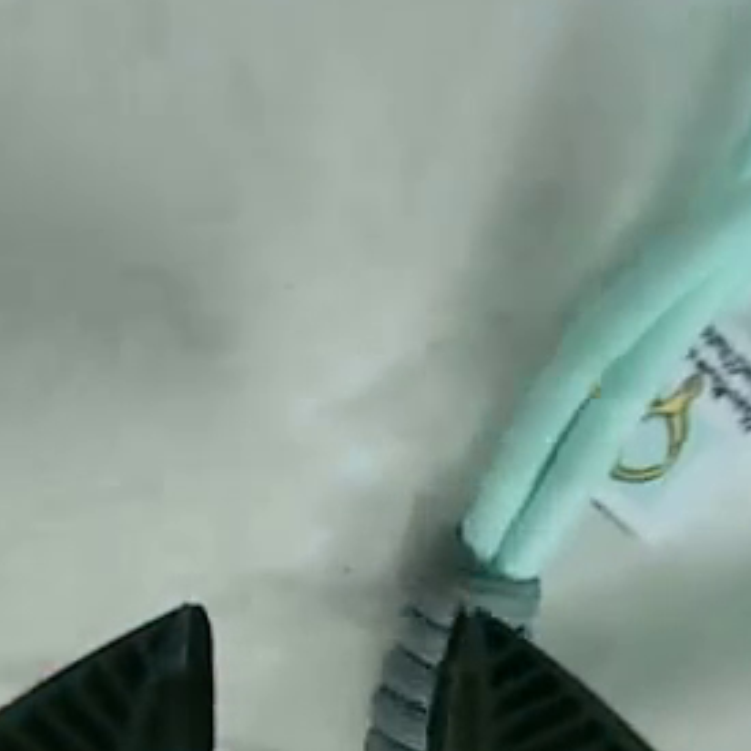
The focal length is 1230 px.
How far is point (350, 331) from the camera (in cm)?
16.3
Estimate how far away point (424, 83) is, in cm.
15.6
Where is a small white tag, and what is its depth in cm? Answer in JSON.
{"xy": [727, 394], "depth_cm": 17.0}
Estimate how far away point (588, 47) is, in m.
0.16
